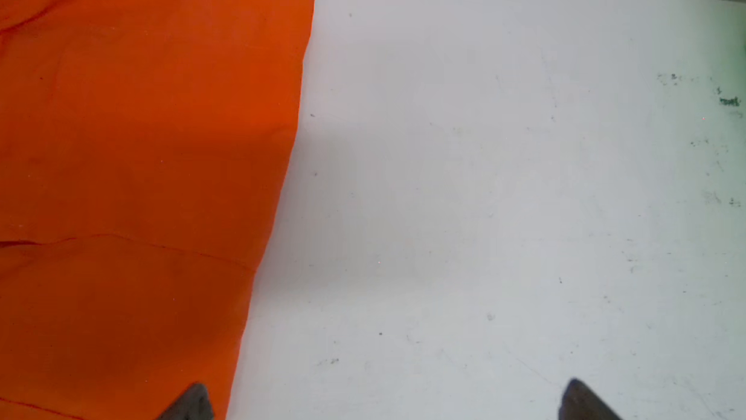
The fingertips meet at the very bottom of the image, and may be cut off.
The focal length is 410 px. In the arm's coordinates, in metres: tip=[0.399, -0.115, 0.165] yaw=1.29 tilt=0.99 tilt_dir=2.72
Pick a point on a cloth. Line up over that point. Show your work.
Cloth: pixel (54, 93)
Where the gripper would land: (320, 408)
Offset right in the image ≈ -0.167 m
Offset up in the image ≈ 0.151 m
Image right, in the arm's axes = (cos(yaw), sin(yaw)) = (cos(1.29), sin(1.29)) = (0.277, 0.961)
Image up, in the arm's axes = (-sin(yaw), cos(yaw)) = (-0.961, 0.277)
Move = offset right * image right + offset up * image up = -0.167 * (0.277, 0.961) + 0.151 * (-0.961, 0.277) = (-0.191, -0.119) m
Goal = tip + move = (0.399, -0.115) + (-0.191, -0.119) = (0.208, -0.234) m
Length of the move = sqrt((-0.191)^2 + (-0.119)^2) = 0.225 m
Lined up already (within 0.02 m)? 0.225 >= 0.02, so no
